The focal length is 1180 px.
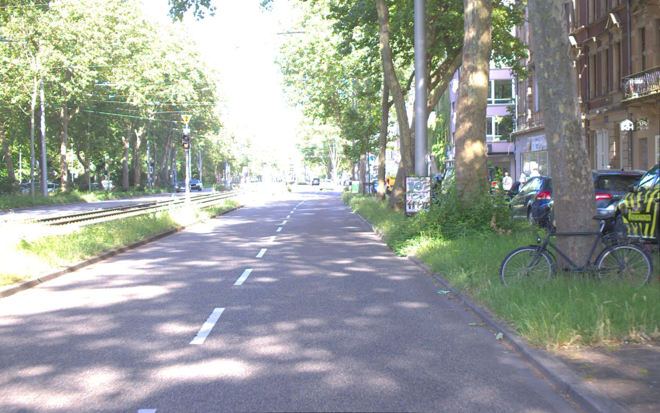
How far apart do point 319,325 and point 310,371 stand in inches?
114

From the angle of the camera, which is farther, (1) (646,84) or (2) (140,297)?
(1) (646,84)

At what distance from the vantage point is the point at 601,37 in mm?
56719

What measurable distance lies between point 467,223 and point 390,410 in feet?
49.3

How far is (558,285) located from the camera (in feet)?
41.3

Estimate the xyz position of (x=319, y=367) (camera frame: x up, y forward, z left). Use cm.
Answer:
(-134, 966, 6)

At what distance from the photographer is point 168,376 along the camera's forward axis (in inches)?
366

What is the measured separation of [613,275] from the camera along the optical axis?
1345 cm

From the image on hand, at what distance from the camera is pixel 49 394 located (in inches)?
333

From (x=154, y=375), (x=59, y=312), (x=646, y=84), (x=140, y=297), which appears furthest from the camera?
(x=646, y=84)

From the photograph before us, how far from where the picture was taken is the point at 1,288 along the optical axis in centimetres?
1488

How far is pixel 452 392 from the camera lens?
28.0 ft

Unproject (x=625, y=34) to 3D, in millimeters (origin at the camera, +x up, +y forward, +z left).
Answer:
(7222, 51192, -12932)

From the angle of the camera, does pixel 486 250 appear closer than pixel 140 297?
No

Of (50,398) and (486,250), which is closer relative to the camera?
(50,398)

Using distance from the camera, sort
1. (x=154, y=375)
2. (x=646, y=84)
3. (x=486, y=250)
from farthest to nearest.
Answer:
(x=646, y=84), (x=486, y=250), (x=154, y=375)

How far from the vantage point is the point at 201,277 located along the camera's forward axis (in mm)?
18234

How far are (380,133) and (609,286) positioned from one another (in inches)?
2227

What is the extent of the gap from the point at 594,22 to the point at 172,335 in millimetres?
48949

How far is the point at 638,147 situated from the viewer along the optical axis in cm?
4942

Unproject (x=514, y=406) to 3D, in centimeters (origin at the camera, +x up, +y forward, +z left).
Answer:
(-138, 800, -127)

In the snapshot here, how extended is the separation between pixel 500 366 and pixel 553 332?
0.60m

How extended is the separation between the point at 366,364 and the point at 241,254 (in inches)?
561
